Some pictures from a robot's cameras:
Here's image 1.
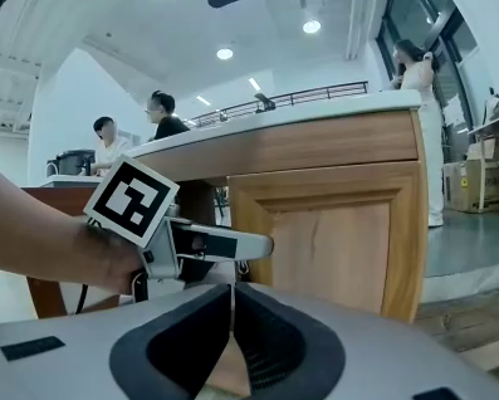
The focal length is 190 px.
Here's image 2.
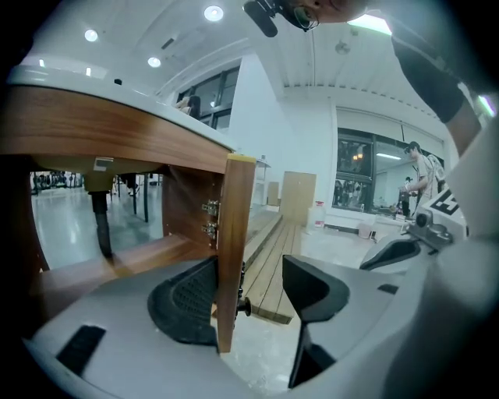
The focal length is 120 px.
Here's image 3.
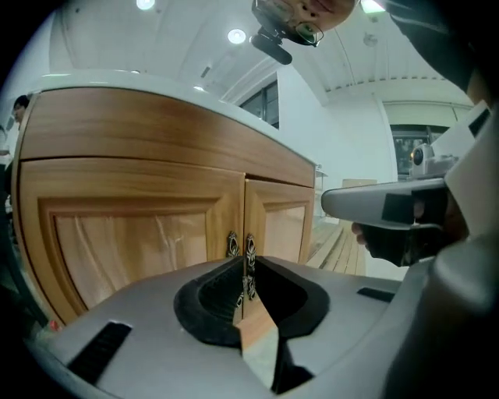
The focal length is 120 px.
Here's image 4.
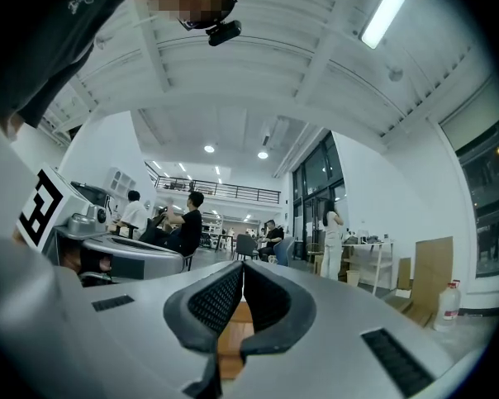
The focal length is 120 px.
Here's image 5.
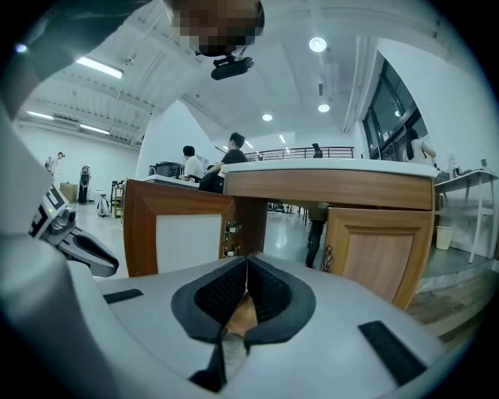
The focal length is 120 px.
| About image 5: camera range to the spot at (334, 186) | 0.22 m. |
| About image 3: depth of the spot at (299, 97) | 2.43 m. |
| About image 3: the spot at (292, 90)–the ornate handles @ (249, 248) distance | 4.10 m. |
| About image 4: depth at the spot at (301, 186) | 5.92 m. |
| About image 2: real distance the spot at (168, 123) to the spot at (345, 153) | 2.85 m. |
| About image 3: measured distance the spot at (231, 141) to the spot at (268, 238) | 0.18 m. |
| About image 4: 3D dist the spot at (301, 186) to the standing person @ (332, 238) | 4.30 m. |
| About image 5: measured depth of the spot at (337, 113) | 4.30 m. |
